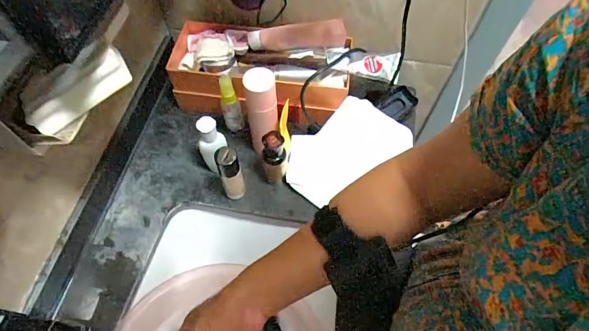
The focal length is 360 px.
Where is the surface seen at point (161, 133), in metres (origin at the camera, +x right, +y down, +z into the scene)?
(-0.247, -0.059, 0.680)

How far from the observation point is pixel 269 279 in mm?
411

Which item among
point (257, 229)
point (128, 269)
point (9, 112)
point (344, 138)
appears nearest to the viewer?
point (9, 112)

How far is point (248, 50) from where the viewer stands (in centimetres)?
65.0

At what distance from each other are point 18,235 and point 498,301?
0.524 m

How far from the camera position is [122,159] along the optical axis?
0.639 meters

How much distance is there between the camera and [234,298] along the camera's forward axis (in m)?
0.404

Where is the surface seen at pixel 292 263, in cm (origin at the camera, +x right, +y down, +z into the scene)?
(-0.2, 11.1, 41.7)

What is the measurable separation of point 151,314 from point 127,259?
94 mm

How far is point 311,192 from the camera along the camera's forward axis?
0.660m

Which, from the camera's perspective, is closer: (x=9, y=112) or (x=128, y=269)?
(x=9, y=112)

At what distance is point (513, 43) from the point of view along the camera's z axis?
615 mm

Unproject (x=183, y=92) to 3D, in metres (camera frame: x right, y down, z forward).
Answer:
(-0.205, -0.134, 0.670)

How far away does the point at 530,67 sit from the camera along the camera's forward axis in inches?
9.18

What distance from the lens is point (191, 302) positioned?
1.823 ft

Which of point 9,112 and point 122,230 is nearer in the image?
point 9,112

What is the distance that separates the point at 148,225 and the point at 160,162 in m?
0.118

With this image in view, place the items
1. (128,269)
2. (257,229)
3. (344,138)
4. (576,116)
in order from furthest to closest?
(257,229) → (344,138) → (128,269) → (576,116)

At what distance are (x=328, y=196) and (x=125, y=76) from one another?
395mm

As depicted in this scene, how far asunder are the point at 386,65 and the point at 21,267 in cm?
60.2

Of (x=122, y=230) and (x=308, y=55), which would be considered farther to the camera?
(x=308, y=55)

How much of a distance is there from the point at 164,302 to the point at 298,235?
254mm

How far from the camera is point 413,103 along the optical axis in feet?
2.278
